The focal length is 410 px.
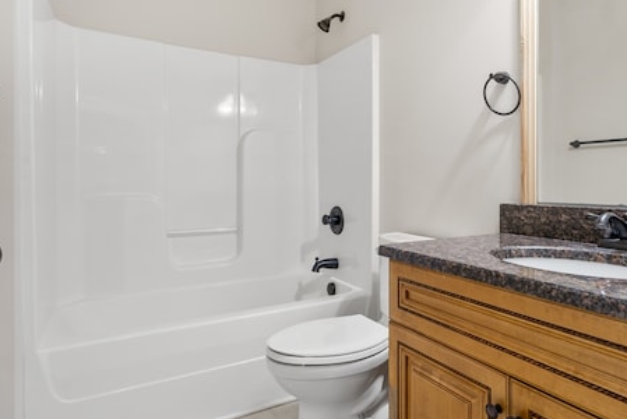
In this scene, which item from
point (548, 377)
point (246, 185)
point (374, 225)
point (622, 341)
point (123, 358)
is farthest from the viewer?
point (246, 185)

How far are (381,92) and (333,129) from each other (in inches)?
21.1

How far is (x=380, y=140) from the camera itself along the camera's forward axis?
221 centimetres

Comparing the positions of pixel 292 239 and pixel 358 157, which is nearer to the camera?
pixel 358 157

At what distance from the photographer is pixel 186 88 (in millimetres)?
2541

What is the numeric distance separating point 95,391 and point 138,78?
62.8 inches

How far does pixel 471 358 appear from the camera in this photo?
928mm

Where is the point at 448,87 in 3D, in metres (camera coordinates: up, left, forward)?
(0.55, -0.61, 1.75)

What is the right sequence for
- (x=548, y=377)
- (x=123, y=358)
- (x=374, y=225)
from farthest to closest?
(x=374, y=225), (x=123, y=358), (x=548, y=377)

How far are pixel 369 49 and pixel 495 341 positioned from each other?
5.85ft

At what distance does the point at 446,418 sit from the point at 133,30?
8.32ft

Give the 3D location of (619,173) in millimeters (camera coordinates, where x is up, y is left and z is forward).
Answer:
(109, -939, 1154)

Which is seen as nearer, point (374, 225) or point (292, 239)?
point (374, 225)

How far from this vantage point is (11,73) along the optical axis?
158 centimetres

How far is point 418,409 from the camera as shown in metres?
1.12

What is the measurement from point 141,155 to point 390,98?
144 centimetres

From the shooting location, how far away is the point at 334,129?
263 centimetres

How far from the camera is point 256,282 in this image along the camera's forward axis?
2716 mm

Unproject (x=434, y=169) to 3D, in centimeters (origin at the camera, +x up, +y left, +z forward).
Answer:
(19, -57, 184)

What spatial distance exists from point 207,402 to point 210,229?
1031 millimetres

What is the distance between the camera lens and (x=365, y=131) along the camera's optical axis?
7.51 ft

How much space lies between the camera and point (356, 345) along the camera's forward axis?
1545 millimetres

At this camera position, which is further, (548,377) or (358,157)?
(358,157)
